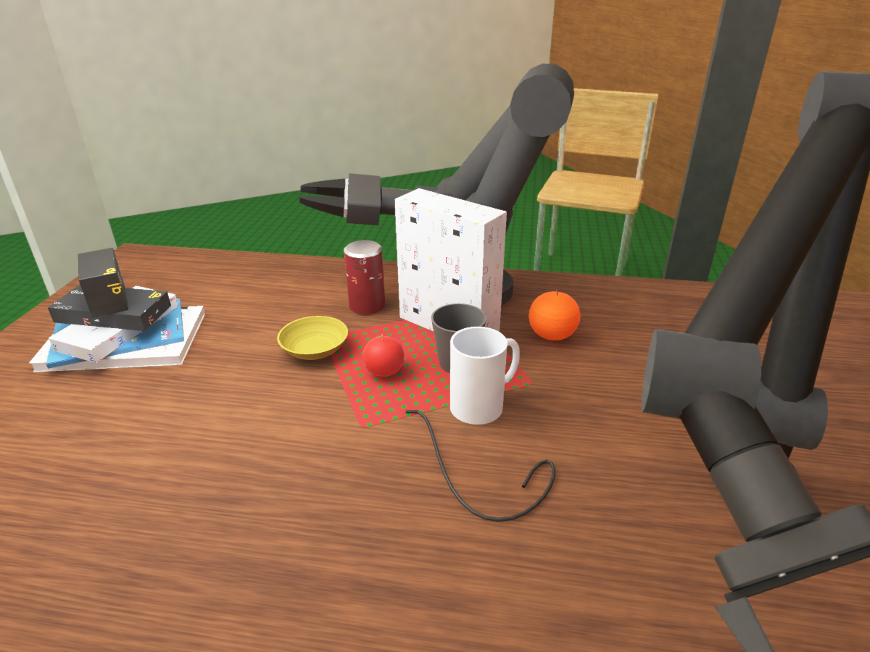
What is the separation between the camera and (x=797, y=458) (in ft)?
2.591

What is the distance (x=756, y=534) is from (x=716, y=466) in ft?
0.169

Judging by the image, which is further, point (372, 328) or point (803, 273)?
point (372, 328)

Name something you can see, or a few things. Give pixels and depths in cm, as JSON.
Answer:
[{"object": "box", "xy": [101, 282], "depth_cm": 92.0}]

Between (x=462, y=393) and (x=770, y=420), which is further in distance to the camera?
(x=462, y=393)

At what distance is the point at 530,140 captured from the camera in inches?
37.65

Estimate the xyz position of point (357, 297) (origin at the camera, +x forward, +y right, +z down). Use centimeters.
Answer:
(107.6, -13.8, -5.1)

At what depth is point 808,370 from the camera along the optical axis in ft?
2.130

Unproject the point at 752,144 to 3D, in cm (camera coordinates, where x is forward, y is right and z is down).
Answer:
(308.7, 161.0, -92.2)

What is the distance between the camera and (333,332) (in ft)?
3.366

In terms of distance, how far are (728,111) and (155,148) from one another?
313.9cm

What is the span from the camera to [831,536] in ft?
1.313

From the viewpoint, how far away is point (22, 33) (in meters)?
2.349

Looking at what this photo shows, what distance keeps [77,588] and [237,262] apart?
765mm

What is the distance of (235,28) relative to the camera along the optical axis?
138.91 inches

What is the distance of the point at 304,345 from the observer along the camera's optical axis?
3.316 ft

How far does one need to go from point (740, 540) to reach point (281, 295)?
85.1 cm

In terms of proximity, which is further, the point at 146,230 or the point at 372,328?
the point at 146,230
